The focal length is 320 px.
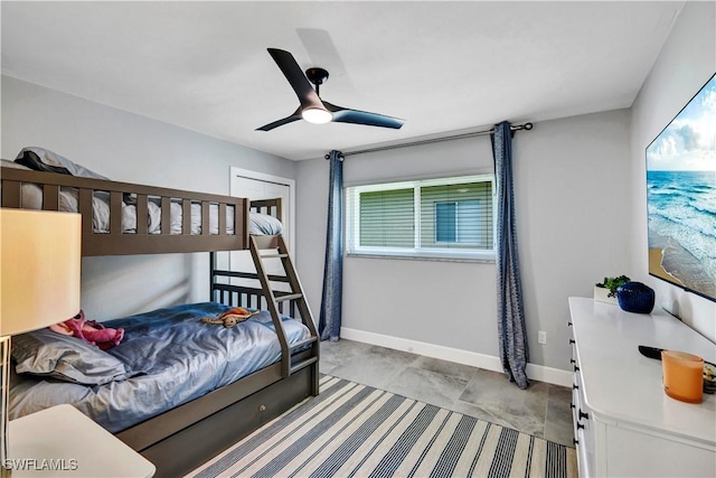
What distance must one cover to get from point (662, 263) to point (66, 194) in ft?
9.55

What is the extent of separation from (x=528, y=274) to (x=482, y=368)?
3.25ft

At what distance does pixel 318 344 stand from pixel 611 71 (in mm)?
2715

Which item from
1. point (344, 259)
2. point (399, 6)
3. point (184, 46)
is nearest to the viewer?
point (399, 6)

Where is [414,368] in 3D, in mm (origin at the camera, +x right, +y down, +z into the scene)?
(539, 1238, 3037)

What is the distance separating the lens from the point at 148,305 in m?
2.82

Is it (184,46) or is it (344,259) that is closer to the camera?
(184,46)

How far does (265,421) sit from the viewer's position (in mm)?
2156

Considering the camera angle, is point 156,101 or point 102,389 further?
point 156,101

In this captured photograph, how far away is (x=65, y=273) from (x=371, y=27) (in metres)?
1.58

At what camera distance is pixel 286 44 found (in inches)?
67.1

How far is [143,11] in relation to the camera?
146cm

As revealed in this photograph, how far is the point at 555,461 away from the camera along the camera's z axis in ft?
5.85

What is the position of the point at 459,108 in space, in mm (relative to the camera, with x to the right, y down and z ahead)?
(813, -1051, 2557)

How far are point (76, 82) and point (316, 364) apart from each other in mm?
2601

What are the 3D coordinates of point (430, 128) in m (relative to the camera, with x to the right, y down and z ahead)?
(0.69, -1.06, 3.04)

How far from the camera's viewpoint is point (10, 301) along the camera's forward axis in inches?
23.3

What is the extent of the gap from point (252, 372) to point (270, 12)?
6.59ft

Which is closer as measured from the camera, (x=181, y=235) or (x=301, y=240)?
(x=181, y=235)

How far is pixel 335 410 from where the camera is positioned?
2.32 m

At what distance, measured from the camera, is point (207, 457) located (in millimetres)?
1810

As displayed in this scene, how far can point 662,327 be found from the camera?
1.44 meters

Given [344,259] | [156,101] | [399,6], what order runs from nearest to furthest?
[399,6], [156,101], [344,259]
